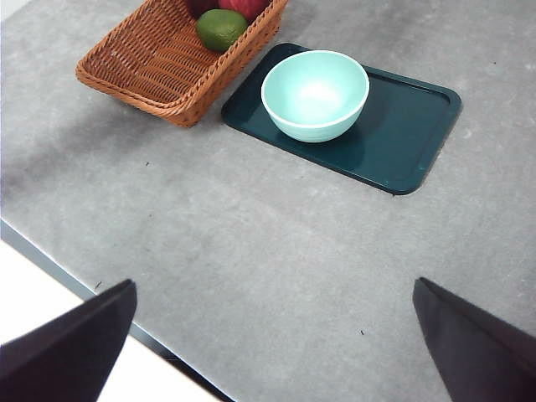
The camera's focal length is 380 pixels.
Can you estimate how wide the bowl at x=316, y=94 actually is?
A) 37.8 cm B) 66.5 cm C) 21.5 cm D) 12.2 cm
D

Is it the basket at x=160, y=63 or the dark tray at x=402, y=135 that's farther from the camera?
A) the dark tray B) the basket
B

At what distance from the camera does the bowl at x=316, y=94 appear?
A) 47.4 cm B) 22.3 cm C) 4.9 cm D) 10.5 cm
A

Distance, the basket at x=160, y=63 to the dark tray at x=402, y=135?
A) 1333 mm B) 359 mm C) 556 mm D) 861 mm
B

